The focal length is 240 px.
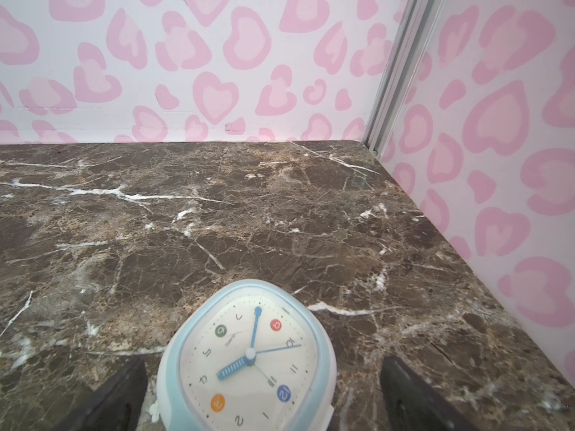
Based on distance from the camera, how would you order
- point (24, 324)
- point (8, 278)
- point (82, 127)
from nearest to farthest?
point (24, 324) < point (8, 278) < point (82, 127)

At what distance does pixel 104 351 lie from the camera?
0.160 meters

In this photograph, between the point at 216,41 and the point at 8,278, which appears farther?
the point at 216,41

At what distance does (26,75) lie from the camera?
30.8 cm

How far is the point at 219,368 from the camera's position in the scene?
0.136 meters

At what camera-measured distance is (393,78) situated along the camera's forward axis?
0.411 m

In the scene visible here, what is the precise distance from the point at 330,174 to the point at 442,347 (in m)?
0.228

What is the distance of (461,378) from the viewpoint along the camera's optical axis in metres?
0.189

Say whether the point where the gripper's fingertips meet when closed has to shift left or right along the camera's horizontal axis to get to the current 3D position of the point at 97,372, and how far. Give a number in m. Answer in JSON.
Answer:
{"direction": "left", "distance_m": 0.118}

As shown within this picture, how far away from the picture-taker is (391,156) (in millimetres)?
461

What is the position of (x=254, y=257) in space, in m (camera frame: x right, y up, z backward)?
(-0.034, -0.039, -0.238)

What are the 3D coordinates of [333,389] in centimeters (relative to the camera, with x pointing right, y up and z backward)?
(2.6, -9.6, -14.6)

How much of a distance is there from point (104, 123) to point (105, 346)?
0.352 m

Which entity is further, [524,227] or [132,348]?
[524,227]

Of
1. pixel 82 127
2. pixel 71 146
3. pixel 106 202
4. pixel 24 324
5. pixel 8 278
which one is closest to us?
pixel 24 324

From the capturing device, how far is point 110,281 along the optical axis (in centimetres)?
19.7

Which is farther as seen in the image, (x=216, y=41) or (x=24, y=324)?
(x=216, y=41)

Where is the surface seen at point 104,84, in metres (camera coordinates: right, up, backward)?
(-0.276, 0.186, -0.337)

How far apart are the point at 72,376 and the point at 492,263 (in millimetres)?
419

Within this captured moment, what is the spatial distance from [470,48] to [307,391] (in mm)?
402

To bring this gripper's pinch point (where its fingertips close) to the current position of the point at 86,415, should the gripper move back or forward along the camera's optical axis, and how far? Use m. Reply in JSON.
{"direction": "back", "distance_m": 0.032}

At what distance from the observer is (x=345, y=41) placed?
382mm

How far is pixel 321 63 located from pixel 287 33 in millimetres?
69

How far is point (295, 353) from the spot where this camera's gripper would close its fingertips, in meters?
0.061

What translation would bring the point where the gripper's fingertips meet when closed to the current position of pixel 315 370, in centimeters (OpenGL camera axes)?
(2.6, -3.3, -4.8)

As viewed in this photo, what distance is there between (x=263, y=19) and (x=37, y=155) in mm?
372

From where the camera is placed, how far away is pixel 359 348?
0.190 metres
